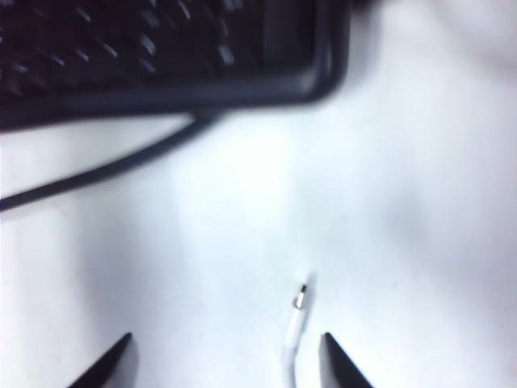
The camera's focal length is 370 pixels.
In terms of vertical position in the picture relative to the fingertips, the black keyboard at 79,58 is further up.
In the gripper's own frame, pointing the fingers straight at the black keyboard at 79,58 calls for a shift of 7.8 centimetres left and 4.6 centimetres up.
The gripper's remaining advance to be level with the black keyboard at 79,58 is 11.3 centimetres.
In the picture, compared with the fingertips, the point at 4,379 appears lower.
